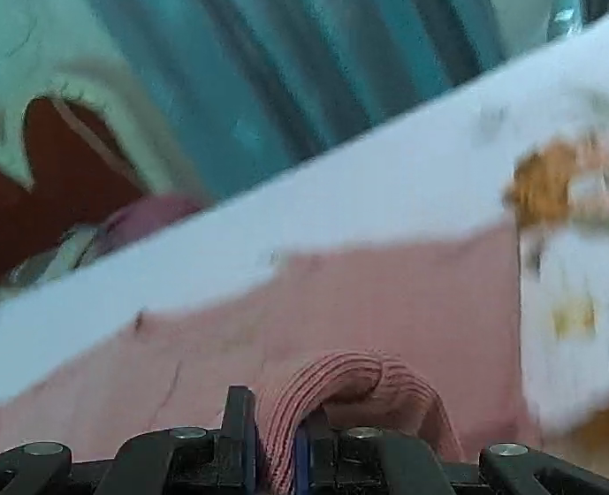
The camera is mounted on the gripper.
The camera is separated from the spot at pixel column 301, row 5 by 1409 millimetres.
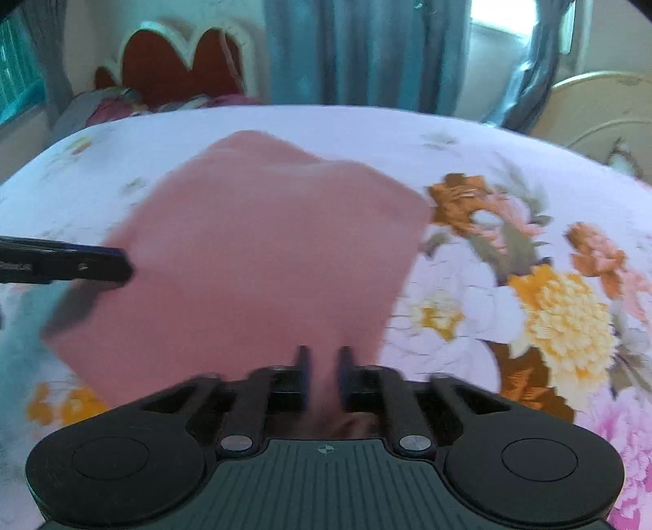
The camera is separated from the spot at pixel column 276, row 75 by 1110 millimetres.
